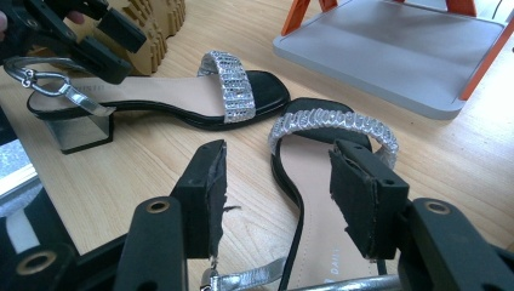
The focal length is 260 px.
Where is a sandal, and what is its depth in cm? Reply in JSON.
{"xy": [216, 107], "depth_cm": 27.2}
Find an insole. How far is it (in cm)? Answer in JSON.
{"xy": [327, 247], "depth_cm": 15.1}
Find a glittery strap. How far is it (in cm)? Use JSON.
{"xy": [220, 63], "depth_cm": 26.6}
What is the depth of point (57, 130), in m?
0.241
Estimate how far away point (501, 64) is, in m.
0.324
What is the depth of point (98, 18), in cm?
24.8
